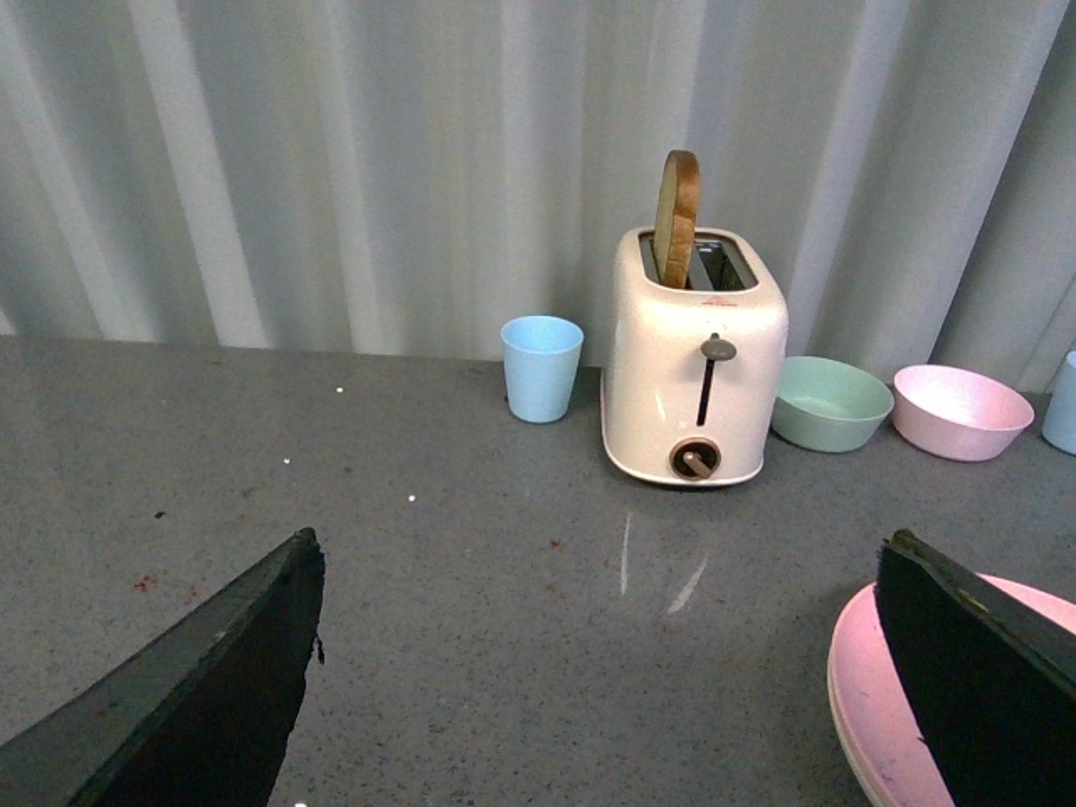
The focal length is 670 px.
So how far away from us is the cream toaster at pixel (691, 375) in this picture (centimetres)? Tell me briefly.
Depth: 48.3 cm.

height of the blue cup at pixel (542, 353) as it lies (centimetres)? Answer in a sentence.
I'd say 8.1 cm.

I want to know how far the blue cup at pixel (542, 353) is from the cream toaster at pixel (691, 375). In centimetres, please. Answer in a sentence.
My estimate is 14.9 cm.

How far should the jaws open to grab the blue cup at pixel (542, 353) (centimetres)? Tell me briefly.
The blue cup at pixel (542, 353): about 6.5 cm.

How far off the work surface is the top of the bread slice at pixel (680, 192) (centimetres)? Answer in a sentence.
It reaches 24.6 cm.

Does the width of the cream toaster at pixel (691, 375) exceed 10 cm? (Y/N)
Y

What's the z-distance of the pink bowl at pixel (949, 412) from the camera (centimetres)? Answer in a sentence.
It's about 65.6 cm away.

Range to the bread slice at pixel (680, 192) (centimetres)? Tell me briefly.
Somewhere near 49.1 cm.

